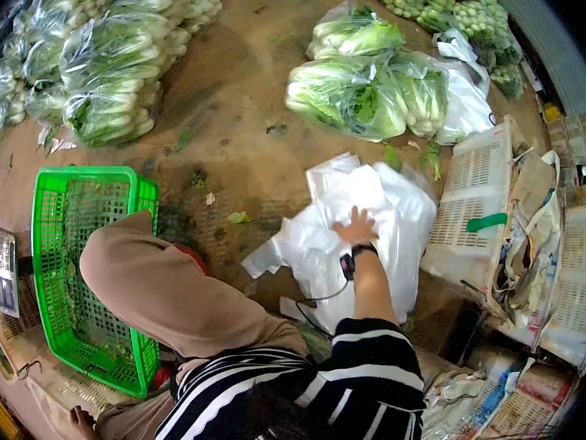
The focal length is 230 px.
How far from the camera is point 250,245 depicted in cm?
64.9

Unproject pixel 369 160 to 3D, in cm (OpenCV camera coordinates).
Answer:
(25.5, -19.8, 70.4)

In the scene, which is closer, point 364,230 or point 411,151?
point 364,230

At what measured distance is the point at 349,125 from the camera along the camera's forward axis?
512 mm

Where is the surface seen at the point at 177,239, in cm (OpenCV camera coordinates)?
(-33.9, 5.7, 59.9)

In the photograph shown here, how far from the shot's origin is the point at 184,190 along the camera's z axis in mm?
608

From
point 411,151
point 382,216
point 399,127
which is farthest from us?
point 411,151

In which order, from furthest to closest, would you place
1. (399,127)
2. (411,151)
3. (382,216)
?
1. (411,151)
2. (382,216)
3. (399,127)

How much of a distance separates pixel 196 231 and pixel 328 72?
1.914ft

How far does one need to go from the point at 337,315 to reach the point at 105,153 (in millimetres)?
920

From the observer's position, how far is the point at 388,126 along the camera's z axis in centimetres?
54.4

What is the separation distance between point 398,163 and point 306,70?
44.9 cm

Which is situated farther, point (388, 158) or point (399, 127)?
point (388, 158)

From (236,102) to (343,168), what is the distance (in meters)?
0.401

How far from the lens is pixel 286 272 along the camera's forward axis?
2.155ft

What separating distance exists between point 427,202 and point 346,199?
331mm

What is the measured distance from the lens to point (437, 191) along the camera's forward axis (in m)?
0.785

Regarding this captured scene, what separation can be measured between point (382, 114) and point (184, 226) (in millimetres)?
636

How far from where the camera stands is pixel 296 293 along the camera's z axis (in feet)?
2.128

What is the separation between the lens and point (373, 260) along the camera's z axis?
47.2cm

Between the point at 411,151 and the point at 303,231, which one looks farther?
the point at 411,151

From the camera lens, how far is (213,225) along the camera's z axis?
62.2 centimetres

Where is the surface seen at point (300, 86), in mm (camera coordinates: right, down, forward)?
(25, -369, 545)
